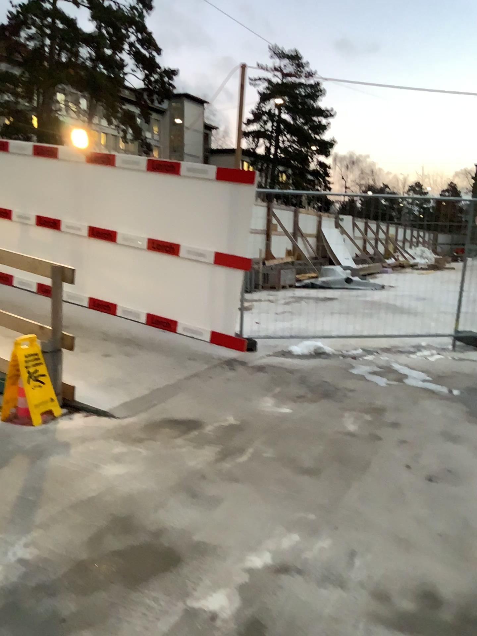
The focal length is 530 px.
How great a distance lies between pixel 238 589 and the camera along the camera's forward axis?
220 cm

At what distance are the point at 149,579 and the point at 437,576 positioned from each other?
4.21ft

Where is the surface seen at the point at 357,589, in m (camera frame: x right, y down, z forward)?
(0.51, 1.18, 2.25)

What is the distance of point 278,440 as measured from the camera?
3805 mm

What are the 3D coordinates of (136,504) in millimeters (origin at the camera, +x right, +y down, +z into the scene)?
(-538, 1030, 2812)

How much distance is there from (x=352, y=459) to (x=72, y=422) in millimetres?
2040

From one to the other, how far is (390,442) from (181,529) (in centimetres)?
188

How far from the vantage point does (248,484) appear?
3.11 metres

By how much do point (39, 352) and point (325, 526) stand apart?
2.76m

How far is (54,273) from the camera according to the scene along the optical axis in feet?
13.3

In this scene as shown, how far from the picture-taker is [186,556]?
2.39 metres

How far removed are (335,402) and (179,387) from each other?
1.43 metres

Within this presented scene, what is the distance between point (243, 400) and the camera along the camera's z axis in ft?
15.3

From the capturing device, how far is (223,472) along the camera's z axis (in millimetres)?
3254

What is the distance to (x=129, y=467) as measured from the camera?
10.6 ft

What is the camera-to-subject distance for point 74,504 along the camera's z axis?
2779 millimetres

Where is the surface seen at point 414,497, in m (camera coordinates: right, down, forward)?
(1.04, 1.09, 3.09)

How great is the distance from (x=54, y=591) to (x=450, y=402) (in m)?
3.83
